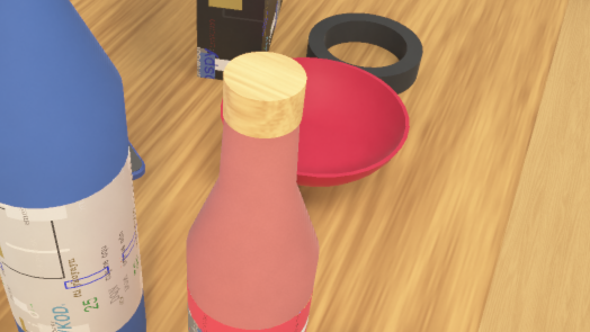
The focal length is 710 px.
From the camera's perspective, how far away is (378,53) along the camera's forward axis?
0.689 metres

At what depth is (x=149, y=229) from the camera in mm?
501

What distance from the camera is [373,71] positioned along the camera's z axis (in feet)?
2.049

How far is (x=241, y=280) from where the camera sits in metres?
0.294

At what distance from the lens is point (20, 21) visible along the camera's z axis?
266mm

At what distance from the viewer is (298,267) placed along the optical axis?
0.301m

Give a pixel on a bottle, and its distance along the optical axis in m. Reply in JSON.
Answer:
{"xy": [251, 260], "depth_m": 0.290}

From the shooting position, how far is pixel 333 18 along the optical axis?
0.683 m

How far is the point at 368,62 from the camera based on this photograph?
2.220 ft
